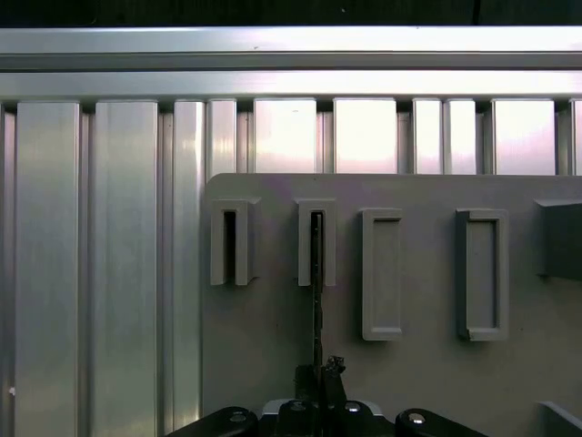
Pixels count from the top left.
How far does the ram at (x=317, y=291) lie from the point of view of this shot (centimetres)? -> 15.7 cm
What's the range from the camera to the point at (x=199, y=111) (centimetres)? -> 17.7 cm
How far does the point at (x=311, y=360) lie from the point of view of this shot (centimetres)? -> 16.9 cm
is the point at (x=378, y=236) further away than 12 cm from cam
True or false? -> True
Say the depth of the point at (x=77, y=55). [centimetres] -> 17.7 cm
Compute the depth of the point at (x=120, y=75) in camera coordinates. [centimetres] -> 17.6 cm
